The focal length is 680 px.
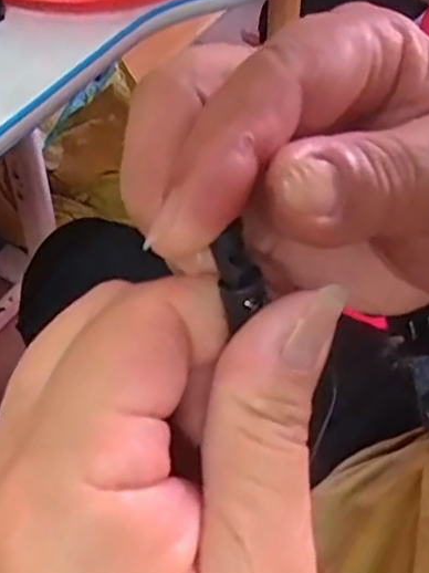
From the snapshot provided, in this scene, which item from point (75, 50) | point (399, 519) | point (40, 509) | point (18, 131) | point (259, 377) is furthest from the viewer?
point (75, 50)

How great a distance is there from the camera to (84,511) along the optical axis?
10.7cm

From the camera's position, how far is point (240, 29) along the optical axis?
144.8 cm

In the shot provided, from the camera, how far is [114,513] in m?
0.11

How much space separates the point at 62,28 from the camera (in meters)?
0.45

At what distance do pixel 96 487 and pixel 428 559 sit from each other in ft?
0.67

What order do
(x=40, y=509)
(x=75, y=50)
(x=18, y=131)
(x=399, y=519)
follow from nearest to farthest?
1. (x=40, y=509)
2. (x=399, y=519)
3. (x=18, y=131)
4. (x=75, y=50)

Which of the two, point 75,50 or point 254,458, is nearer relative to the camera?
point 254,458

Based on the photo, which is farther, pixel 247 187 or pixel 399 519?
pixel 399 519

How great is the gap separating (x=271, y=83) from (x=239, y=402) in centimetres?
6.1

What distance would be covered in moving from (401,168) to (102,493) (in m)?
0.08

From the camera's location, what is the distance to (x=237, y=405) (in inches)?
5.05

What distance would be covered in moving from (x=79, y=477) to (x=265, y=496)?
0.109 feet

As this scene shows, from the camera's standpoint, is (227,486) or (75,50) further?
(75,50)

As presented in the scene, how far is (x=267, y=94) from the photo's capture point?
0.422 ft

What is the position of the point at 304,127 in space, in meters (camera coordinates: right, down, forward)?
(0.018, -0.033, 0.137)

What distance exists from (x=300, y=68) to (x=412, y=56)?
35mm

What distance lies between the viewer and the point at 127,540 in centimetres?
10.7

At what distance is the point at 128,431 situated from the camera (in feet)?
0.37

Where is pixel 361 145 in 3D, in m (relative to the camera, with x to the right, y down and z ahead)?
(0.029, -0.028, 0.133)

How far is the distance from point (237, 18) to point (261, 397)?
1444mm

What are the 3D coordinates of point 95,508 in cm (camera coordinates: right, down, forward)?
(-1.8, 3.4, 10.7)

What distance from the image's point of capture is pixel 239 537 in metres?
0.12
